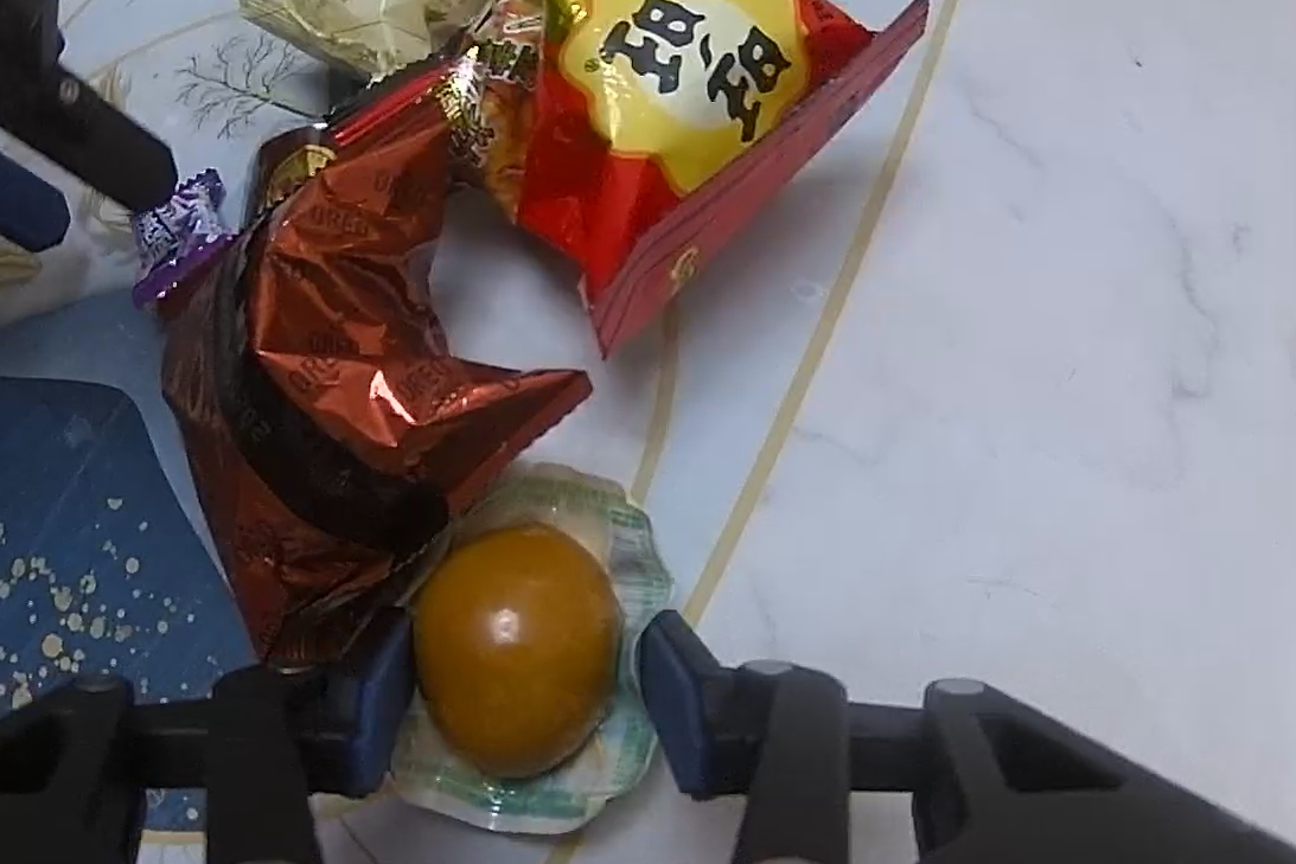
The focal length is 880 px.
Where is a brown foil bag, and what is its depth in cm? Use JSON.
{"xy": [342, 437], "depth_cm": 13.8}
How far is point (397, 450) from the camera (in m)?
0.14
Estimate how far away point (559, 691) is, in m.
0.13
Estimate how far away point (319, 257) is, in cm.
15.3
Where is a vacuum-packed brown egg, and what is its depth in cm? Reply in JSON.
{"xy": [519, 620], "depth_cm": 12.9}
